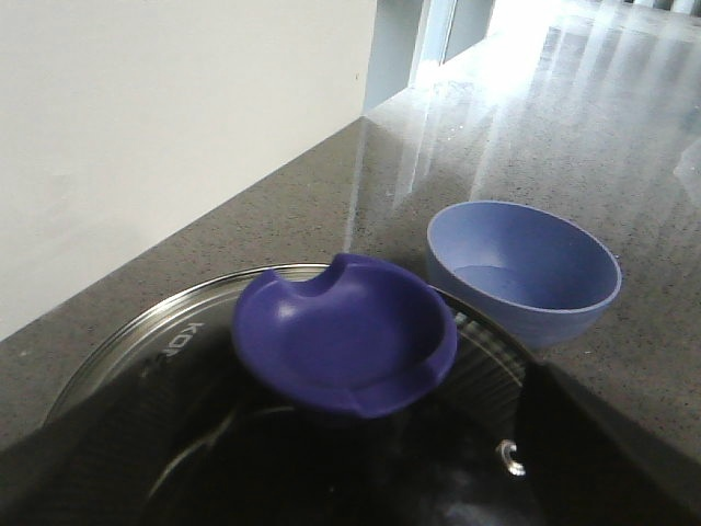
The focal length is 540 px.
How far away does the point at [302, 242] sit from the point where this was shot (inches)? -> around 19.7 inches
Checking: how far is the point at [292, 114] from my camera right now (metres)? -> around 0.603 metres
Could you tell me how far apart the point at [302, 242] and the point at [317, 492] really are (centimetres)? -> around 35.1 centimetres
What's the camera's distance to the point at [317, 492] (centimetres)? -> around 15.7 centimetres
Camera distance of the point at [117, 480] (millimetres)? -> around 78 millimetres
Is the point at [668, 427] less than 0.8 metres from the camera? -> yes
